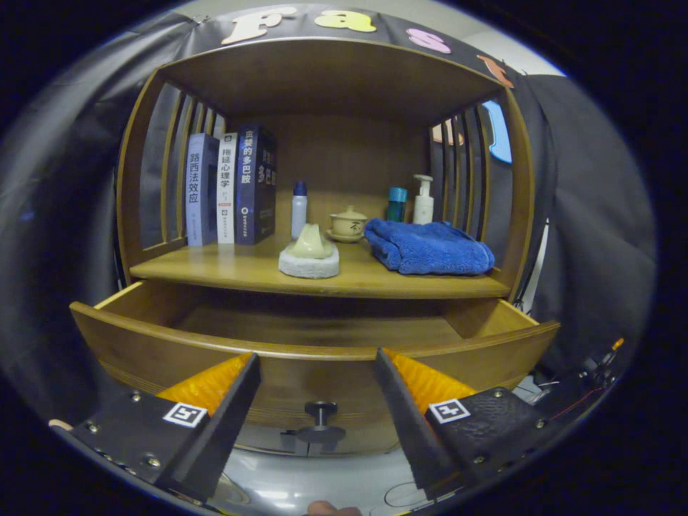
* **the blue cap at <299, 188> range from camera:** 458 millimeters
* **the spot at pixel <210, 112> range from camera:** 372 millimeters
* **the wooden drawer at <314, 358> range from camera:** 136 millimeters
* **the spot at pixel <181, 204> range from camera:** 341 millimeters
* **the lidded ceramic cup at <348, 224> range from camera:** 465 millimeters
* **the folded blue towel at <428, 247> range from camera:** 291 millimeters
